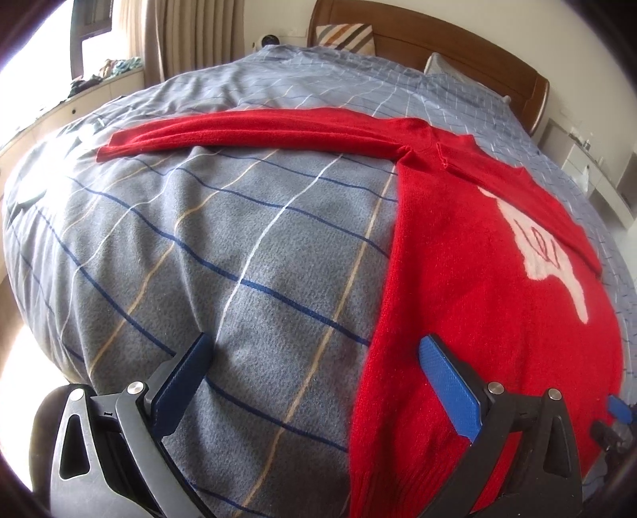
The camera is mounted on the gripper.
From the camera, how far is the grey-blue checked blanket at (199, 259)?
10.9 centimetres

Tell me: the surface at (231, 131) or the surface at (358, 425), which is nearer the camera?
The surface at (358, 425)

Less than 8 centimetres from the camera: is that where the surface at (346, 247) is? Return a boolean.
False

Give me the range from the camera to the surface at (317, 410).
8.7 centimetres

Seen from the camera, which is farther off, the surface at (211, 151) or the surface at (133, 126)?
The surface at (133, 126)

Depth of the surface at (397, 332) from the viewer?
10.5 centimetres

